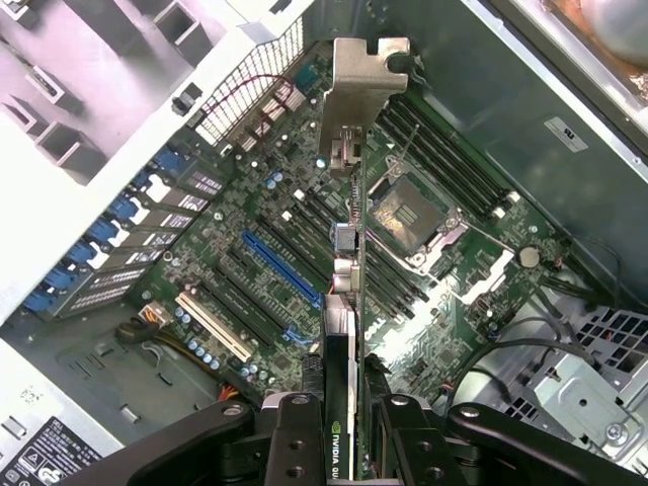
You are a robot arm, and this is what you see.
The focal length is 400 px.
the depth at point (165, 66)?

The camera is 382 mm from point (165, 66).

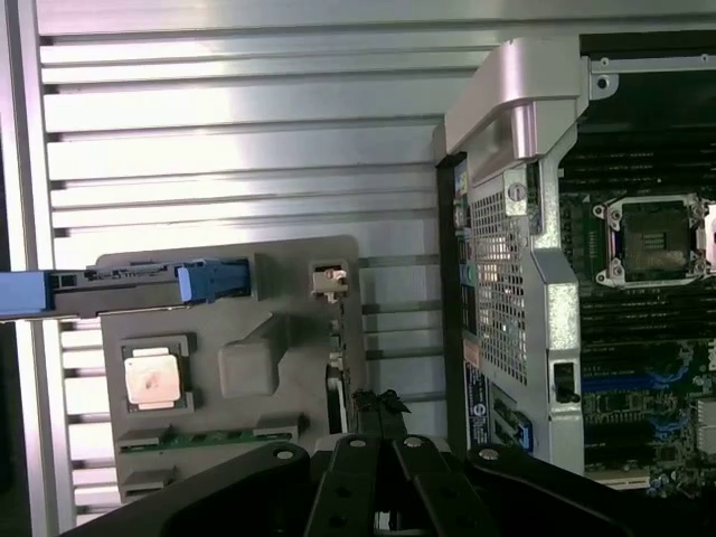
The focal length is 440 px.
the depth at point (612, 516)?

The camera is 78 mm from point (612, 516).

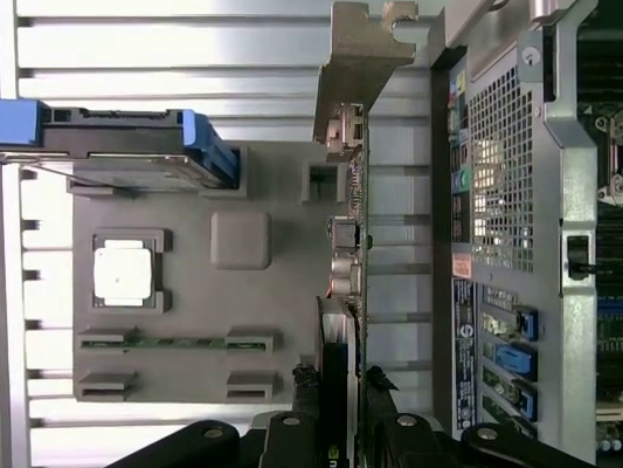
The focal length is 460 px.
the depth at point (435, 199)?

The camera is 355 mm from point (435, 199).

